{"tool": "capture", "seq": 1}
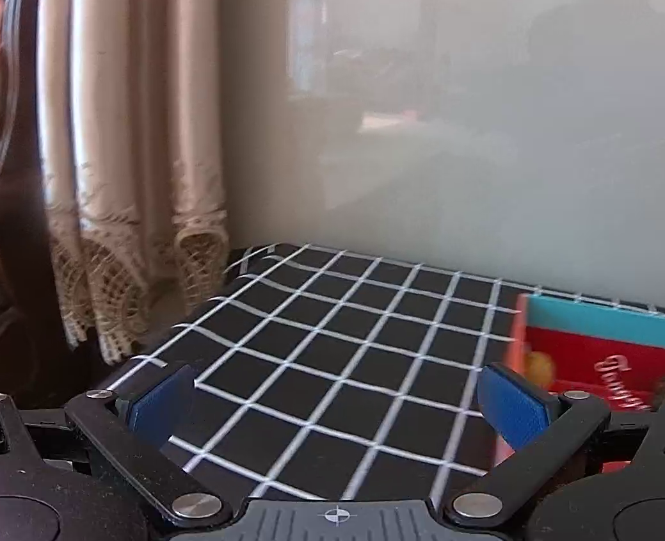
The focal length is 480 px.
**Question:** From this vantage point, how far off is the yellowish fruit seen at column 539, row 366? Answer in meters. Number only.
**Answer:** 0.26

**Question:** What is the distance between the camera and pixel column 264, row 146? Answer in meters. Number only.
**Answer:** 0.53

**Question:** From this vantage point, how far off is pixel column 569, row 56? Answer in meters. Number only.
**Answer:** 0.37

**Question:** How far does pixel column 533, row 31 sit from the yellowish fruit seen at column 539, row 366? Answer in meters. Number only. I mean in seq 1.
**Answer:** 0.31

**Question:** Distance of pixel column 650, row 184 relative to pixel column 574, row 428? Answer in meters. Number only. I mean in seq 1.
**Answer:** 0.41

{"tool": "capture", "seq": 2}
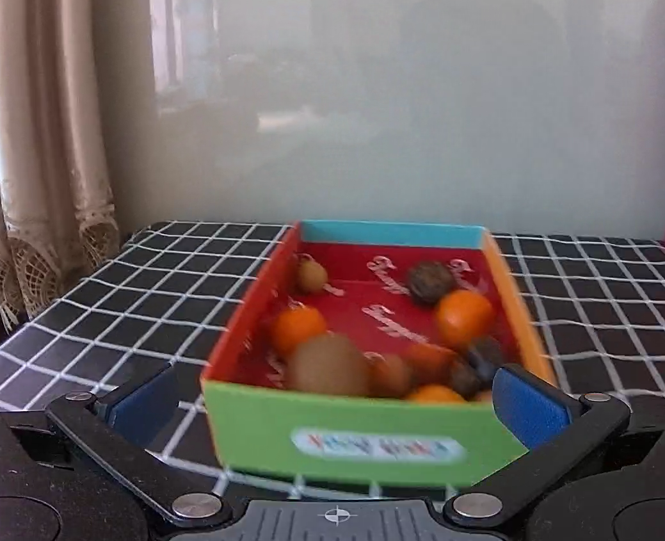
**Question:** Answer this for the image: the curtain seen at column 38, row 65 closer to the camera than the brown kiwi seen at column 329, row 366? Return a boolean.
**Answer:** false

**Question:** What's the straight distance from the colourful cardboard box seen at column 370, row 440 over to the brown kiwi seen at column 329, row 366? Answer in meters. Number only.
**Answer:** 0.05

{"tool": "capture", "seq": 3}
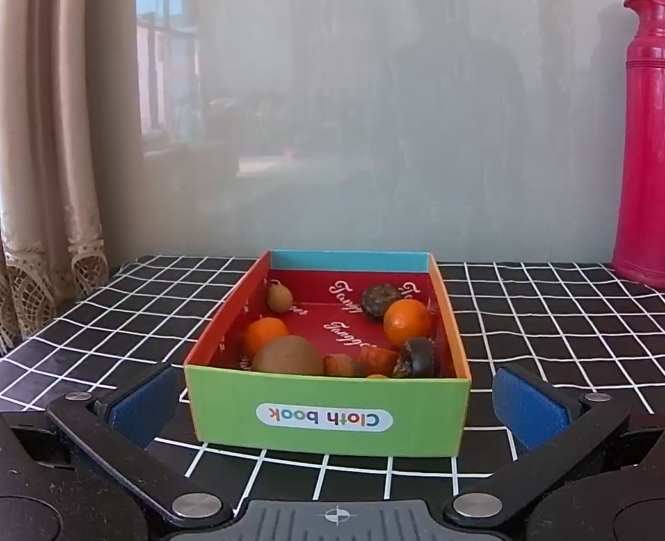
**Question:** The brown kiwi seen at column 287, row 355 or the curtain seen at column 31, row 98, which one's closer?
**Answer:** brown kiwi

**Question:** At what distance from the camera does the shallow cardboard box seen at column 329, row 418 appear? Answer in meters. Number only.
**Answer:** 0.26

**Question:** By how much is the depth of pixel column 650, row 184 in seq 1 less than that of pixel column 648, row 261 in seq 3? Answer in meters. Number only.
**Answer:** 0.12

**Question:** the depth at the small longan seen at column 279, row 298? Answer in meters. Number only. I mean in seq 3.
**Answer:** 0.46

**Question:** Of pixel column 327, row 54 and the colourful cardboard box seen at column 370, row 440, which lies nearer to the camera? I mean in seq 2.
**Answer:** colourful cardboard box seen at column 370, row 440

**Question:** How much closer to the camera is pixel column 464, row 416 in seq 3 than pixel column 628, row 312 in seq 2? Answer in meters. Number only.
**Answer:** 0.11

